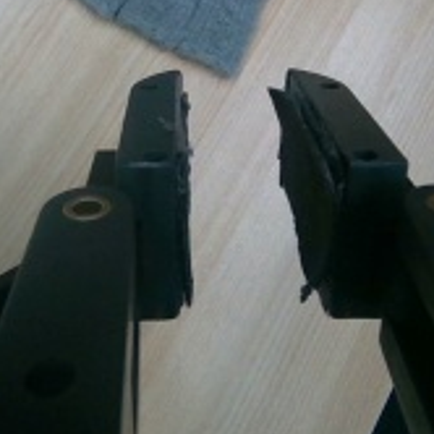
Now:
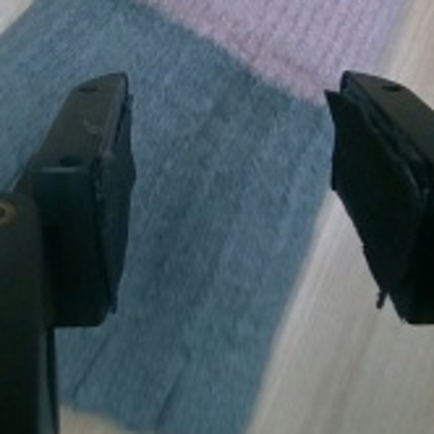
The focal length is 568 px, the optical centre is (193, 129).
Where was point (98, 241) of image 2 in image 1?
on the gripper
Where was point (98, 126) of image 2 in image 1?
on the gripper
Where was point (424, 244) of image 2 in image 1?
on the gripper
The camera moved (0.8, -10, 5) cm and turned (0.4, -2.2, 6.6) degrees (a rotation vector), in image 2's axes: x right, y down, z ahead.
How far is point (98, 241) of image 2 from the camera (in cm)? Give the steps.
In image 1: it moves with the camera, so can't triangulate
Depth by eye ≈ 7.8 cm
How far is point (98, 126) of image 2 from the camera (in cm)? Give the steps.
In image 1: it moves with the camera, so can't triangulate
Depth by eye ≈ 8.7 cm
